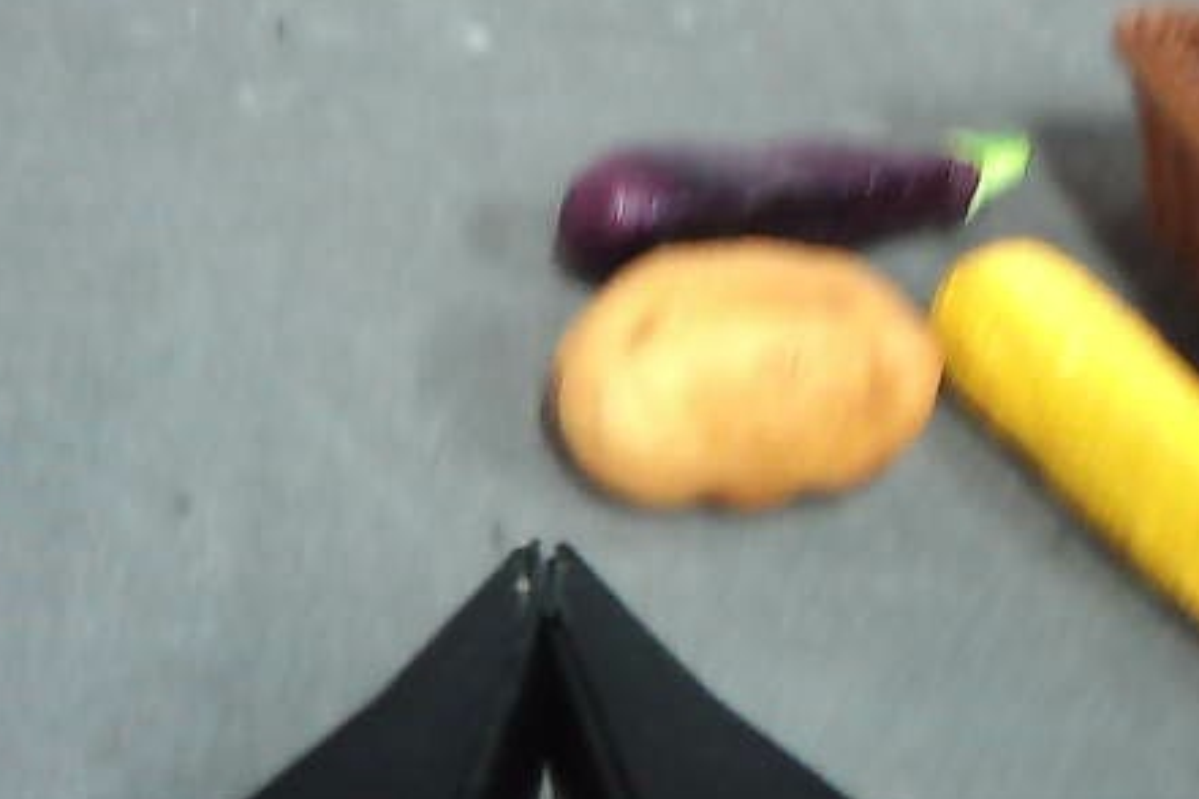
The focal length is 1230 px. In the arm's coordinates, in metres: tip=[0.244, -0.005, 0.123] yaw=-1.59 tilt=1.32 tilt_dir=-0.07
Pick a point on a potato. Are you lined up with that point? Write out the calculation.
Potato: at (746, 370)
Going straight down, the gripper lands: below the image
Error right in the image ≈ 0.055 m
Error up in the image ≈ 0.126 m
Image right, in the arm's axes = (cos(yaw), sin(yaw)) = (cos(-1.59), sin(-1.59)) = (-0.019, -1.000)
Image up, in the arm's axes = (-sin(yaw), cos(yaw)) = (1.000, -0.019)
Move = error right · image right + error up · image up = 0.055 · (-0.019, -1.000) + 0.126 · (1.000, -0.019) = (0.125, -0.057) m
New position = tip + move = (0.244, -0.005) + (0.125, -0.057) = (0.369, -0.062) m
Distance to move = √(0.125² + (-0.057)²) = 0.137 m
Lined up (within 0.02 m)? 0.137 ≥ 0.02, so no
